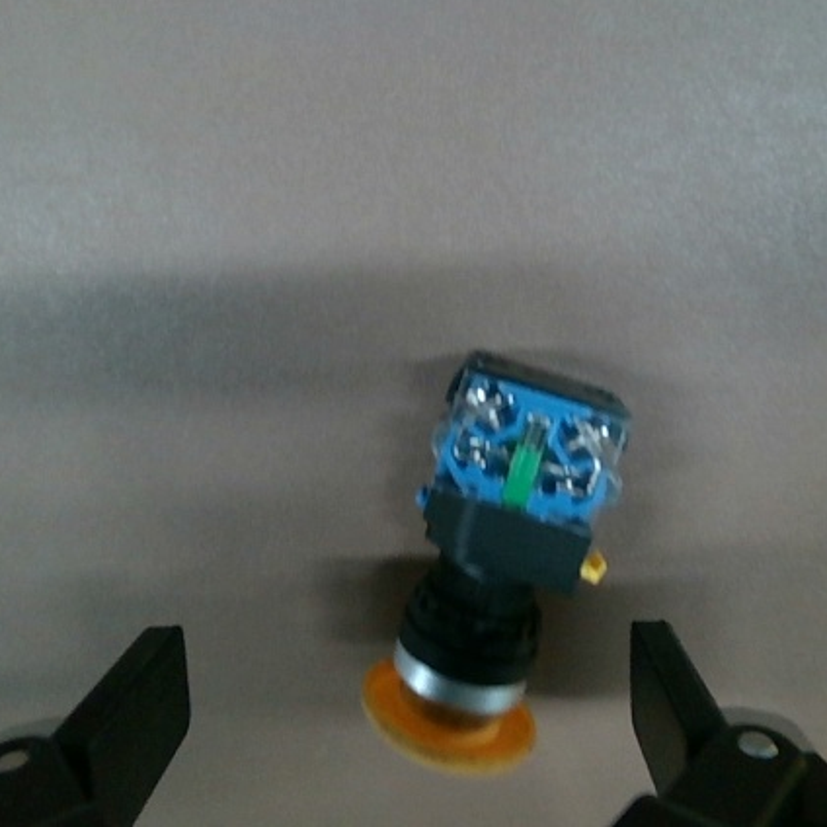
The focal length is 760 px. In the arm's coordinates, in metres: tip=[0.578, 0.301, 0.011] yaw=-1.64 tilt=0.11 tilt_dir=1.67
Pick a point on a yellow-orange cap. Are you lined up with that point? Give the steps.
Yellow-orange cap: at (439, 730)
Going straight down, the gripper lands at: (409, 636)
Error right in the image ~ 0.008 m
Error up in the image ~ -0.012 m
Image right, in the arm's axes = (cos(yaw), sin(yaw)) = (cos(-1.64), sin(-1.64)) = (-0.069, -0.998)
Image up, in the arm's axes = (-sin(yaw), cos(yaw)) = (0.998, -0.069)
Move = error right * image right + error up * image up = 0.008 * (-0.069, -0.998) + (-0.012) * (0.998, -0.069) = (-0.013, -0.007) m
Target = tip + move = (0.578, 0.301) + (-0.013, -0.007) = (0.565, 0.294) m
Distance to move = sqrt((-0.013)**2 + (-0.007)**2) = 0.015 m
Lined up (within 0.02 m)? 0.015 < 0.02, so yes
